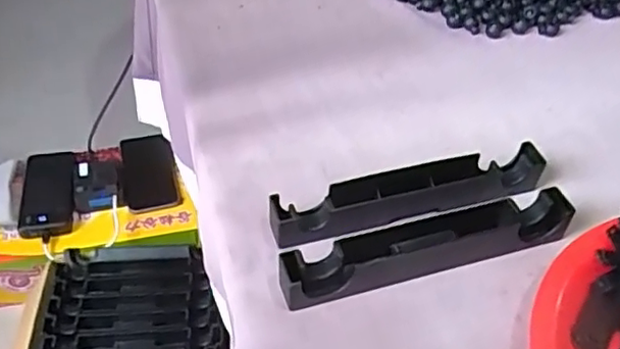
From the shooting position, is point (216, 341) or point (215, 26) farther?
point (216, 341)

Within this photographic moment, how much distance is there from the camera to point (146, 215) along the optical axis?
0.995 metres

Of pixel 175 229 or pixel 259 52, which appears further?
pixel 175 229

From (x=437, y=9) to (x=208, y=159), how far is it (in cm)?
31.8

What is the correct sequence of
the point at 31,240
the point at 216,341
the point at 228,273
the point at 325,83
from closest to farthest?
1. the point at 228,273
2. the point at 325,83
3. the point at 216,341
4. the point at 31,240

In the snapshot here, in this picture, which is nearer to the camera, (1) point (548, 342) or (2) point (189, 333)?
(1) point (548, 342)

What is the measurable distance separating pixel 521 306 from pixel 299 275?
0.481 feet

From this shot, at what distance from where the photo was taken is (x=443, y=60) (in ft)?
1.961

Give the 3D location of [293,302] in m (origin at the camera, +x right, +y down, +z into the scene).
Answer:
(-0.010, 0.077, 0.383)

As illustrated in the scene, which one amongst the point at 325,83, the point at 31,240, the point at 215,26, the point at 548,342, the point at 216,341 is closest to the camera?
the point at 548,342

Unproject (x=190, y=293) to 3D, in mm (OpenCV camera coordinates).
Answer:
(-146, 145, 776)

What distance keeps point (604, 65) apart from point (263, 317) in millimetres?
419

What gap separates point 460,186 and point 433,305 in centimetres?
9.2

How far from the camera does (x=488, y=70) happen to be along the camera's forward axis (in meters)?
0.585

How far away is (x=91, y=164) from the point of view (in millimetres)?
1046

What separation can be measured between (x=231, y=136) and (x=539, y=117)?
257 mm

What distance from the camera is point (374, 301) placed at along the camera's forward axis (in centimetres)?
40.1

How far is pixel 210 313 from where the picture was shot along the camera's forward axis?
77.4 centimetres

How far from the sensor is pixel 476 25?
0.644 metres

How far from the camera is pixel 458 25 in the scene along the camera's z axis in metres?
0.645

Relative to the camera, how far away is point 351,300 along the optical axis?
401 mm

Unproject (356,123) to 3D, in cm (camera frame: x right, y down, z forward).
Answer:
(3.8, -4.2, 52.6)

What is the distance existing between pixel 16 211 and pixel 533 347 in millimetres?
848
